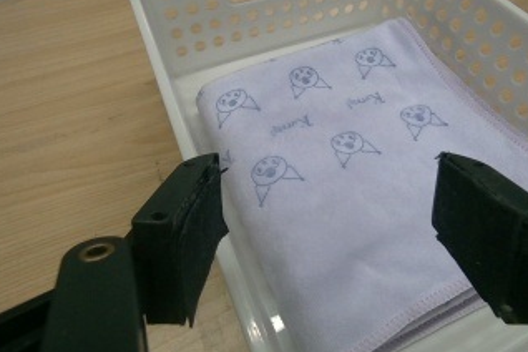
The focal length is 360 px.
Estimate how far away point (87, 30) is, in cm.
32.9
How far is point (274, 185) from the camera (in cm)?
19.6
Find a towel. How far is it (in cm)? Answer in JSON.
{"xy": [332, 120], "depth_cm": 22.7}
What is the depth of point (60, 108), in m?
0.270
